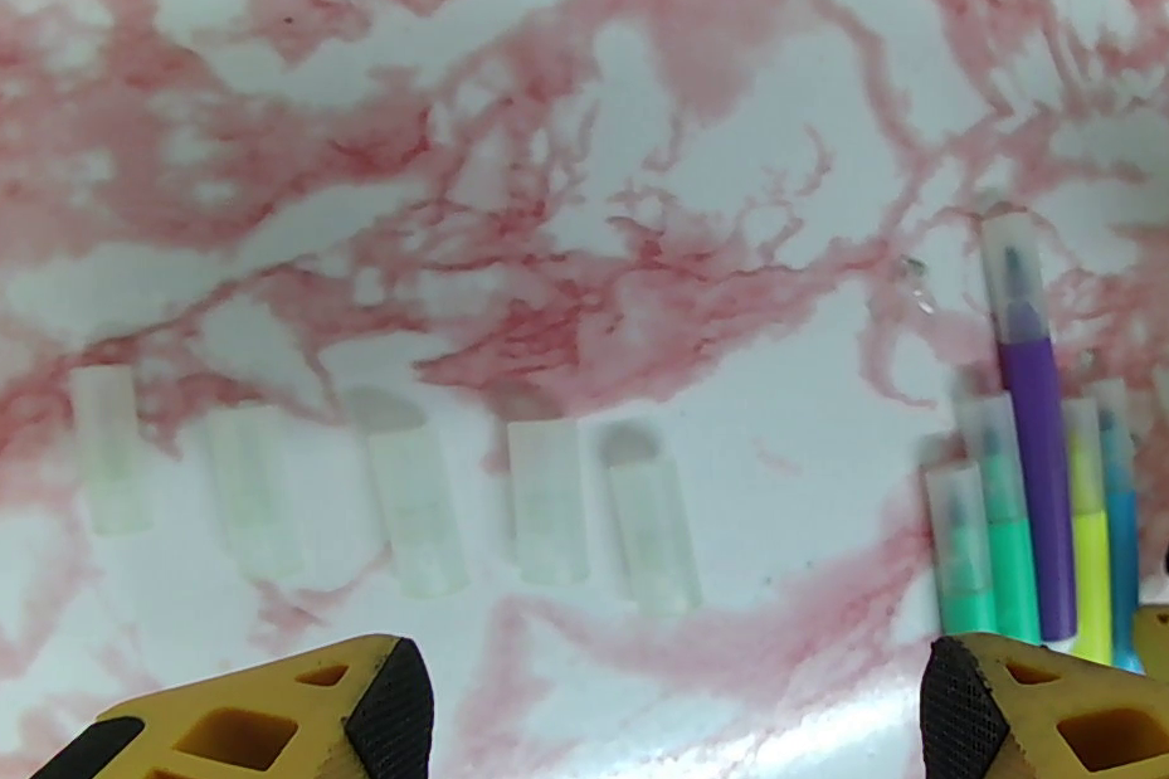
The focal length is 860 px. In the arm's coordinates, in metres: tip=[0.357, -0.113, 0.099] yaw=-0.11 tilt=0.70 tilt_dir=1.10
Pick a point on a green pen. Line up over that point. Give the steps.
Green pen: pixel (955, 488)
Spot straight below the gripper: (504, 540)
Offset right in the picture ≈ 0.116 m
Offset up in the picture ≈ 0.007 m
Picture right, in the arm's axes = (cos(yaw), sin(yaw)) = (cos(-0.11), sin(-0.11)) = (0.994, -0.110)
Picture up, in the arm's axes = (-sin(yaw), cos(yaw)) = (0.110, 0.994)
Move = offset right × picture right + offset up × picture up = 0.116 × (0.994, -0.110) + 0.007 × (0.110, 0.994) = (0.116, -0.006) m
Goal = tip + move = (0.357, -0.113) + (0.116, -0.006) = (0.473, -0.119) m
Length of the move = √(0.116² + (-0.006)²) = 0.116 m
Lined up before the move (within 0.02 m)? 0.116 ≥ 0.02, so no
